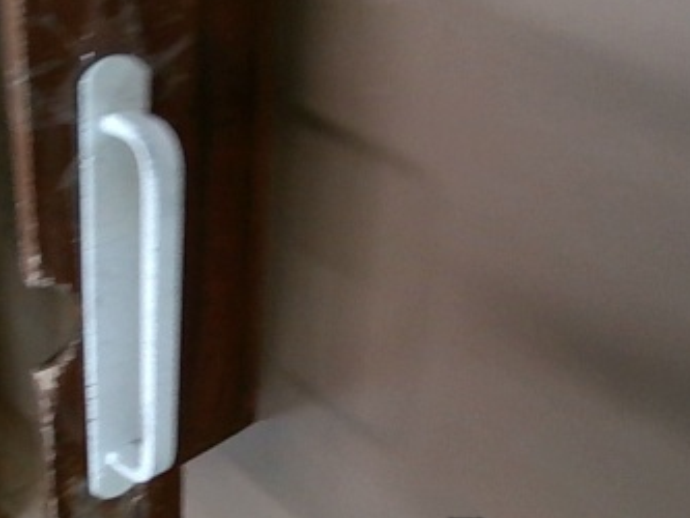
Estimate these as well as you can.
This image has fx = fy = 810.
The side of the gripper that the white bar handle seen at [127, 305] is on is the left.
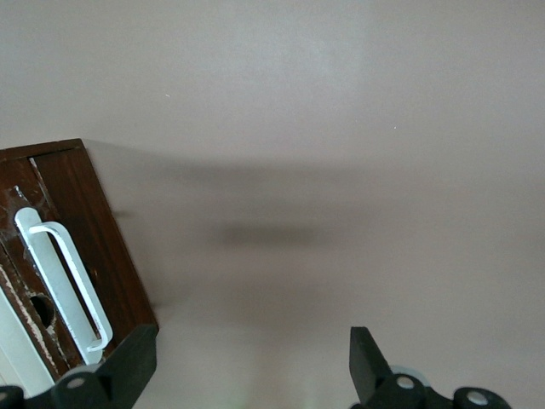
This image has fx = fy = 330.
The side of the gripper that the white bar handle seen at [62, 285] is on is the left.
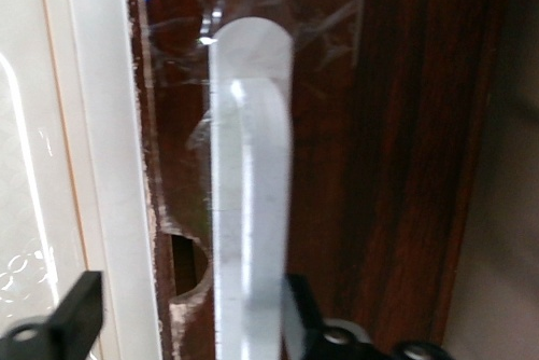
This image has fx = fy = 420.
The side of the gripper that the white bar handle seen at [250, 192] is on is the right.
